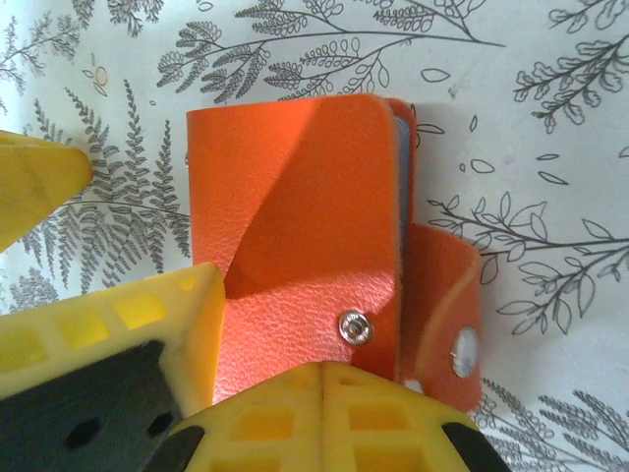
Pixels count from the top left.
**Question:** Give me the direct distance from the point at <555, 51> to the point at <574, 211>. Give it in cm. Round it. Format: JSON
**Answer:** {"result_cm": 3}

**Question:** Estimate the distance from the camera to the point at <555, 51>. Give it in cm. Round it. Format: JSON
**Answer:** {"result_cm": 8}

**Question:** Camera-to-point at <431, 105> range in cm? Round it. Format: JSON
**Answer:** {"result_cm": 9}

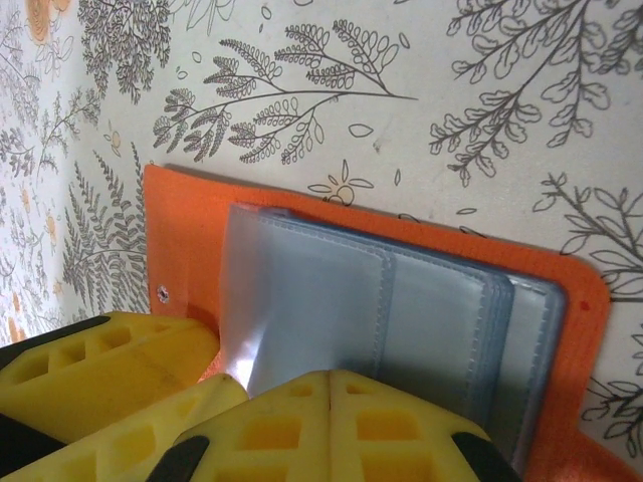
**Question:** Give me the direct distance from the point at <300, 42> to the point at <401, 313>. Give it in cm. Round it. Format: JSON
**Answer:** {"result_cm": 7}

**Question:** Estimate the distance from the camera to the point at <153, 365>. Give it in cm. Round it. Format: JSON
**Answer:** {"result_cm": 12}

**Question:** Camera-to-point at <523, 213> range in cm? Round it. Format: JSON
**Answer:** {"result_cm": 7}

